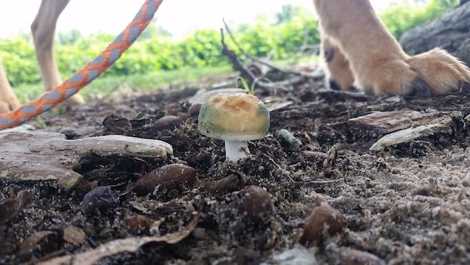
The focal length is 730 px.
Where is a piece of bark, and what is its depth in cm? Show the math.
Position in the image: (397, 120)
Opposite edges: (350, 125), (461, 114)
Apparent size = √((461 − 350)² + (125 − 114)²) = 112 px
Real size ≈ 9.6 cm
Distance from the camera = focal length × real size ÷ apparent size = 730 × 9.6 ÷ 112 = 62.6 cm
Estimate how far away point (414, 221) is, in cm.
48.5
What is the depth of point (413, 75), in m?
0.699
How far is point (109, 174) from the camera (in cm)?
55.8
